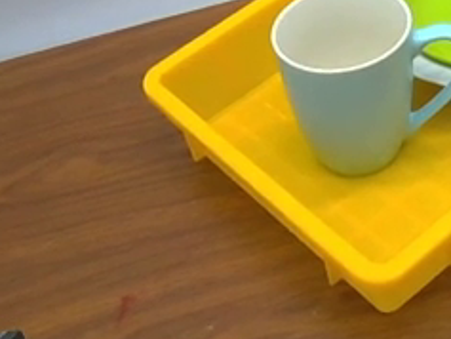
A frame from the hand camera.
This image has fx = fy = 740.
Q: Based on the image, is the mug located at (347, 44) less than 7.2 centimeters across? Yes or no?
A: No.
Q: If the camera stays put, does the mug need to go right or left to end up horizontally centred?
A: Left.
